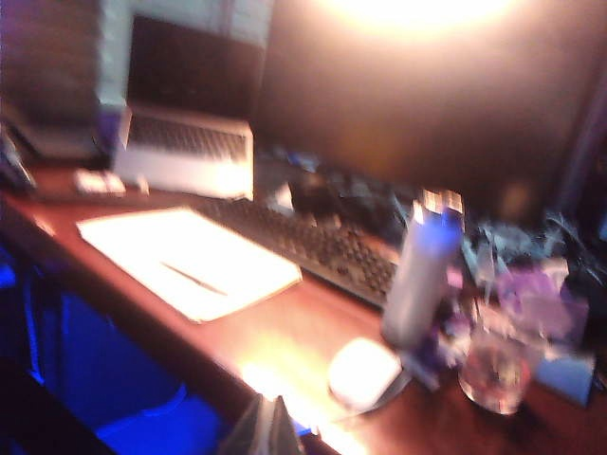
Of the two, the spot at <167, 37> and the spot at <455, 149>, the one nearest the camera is the spot at <455, 149>.
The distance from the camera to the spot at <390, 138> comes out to 0.906 metres.
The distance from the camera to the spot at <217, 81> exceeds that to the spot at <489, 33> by 0.309 metres.
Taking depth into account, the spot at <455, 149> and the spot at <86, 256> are 0.664 metres apart.
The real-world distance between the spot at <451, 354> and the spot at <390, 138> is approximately 0.482 metres.
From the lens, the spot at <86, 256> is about 0.630 metres away.
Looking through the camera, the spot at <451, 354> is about 0.587 metres away.
